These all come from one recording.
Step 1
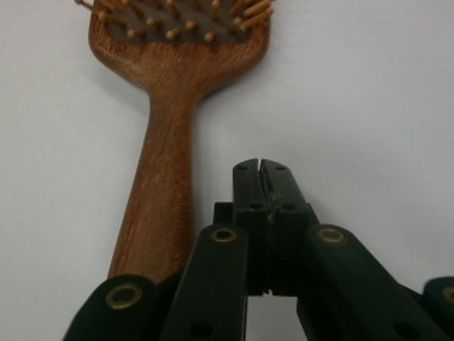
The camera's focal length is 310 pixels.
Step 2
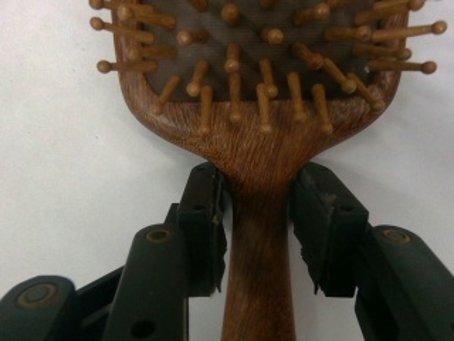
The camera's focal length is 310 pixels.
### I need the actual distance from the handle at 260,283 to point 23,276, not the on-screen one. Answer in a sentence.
distance from the handle at 260,283 to point 23,276 is roughly 9.0 cm

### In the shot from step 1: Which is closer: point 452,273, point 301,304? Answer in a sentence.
Depth-wise, of point 452,273 and point 301,304, the nearer is point 301,304.

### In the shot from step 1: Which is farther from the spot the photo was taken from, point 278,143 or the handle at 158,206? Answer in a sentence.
Of point 278,143 and the handle at 158,206, the one sitting further away is point 278,143.

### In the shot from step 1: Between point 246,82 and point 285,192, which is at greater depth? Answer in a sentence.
Checking point 246,82 against point 285,192, the farther from the camera turns out to be point 246,82.

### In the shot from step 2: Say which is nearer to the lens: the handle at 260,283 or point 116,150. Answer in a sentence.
Out of the handle at 260,283 and point 116,150, closest to the camera is the handle at 260,283.

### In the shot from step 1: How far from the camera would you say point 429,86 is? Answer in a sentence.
Point 429,86 sits 14.5 cm from the camera.

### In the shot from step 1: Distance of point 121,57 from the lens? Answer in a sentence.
The range from the camera to point 121,57 is 12.8 cm.

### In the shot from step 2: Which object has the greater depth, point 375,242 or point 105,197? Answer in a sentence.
Between point 375,242 and point 105,197, the one lying at greater depth is point 105,197.

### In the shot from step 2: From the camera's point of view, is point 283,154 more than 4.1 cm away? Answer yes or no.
yes

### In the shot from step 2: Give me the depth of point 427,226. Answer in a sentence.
The camera is separated from point 427,226 by 10.9 cm.

